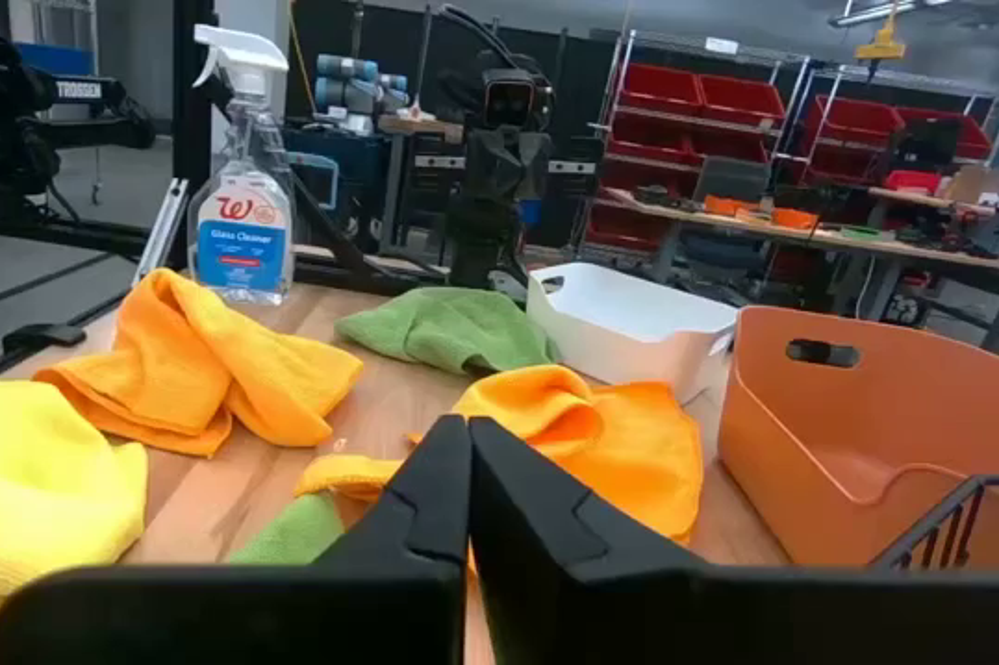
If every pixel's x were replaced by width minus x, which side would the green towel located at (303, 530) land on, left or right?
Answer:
Right.
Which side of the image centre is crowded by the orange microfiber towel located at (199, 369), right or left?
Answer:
Left.
